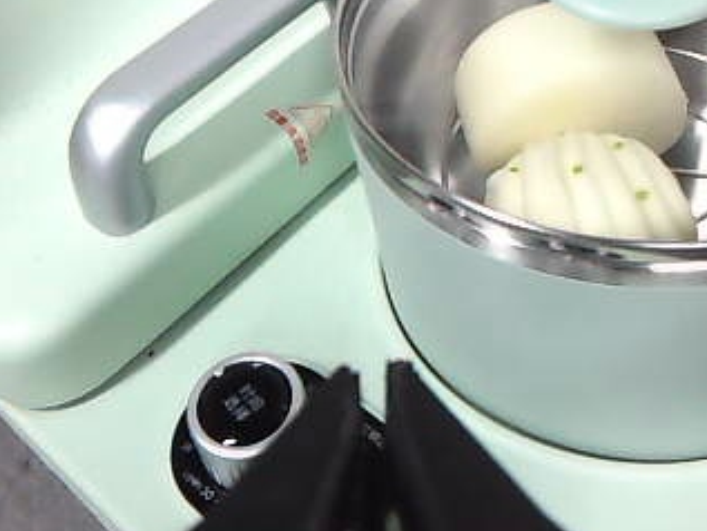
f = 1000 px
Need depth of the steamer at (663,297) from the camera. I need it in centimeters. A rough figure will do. 22
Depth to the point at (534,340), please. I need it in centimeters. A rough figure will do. 25
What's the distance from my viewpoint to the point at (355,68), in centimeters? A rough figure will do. 27
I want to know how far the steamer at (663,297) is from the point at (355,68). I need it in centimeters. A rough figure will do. 10
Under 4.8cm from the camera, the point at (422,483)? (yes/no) no
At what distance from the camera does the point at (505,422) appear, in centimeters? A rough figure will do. 29
